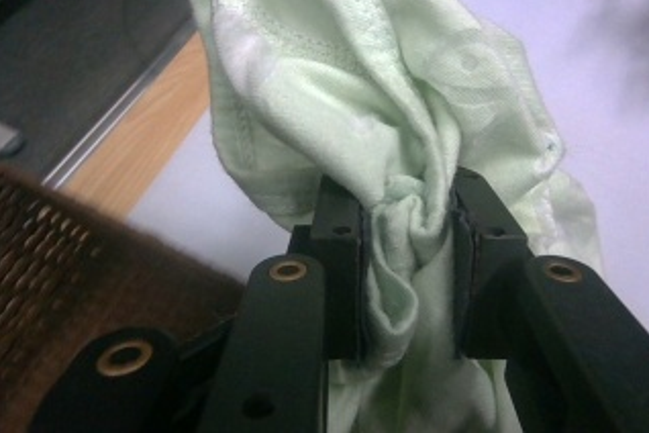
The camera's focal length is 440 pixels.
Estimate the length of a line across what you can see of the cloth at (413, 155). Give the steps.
Physical size ≈ 8.2 cm
Edges: (269, 214), (541, 104)
Size in pixels = √((541 - 269)² + (214 - 104)²) = 293 px
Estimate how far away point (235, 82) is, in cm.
9.6
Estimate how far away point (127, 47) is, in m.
1.418
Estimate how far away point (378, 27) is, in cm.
9.7
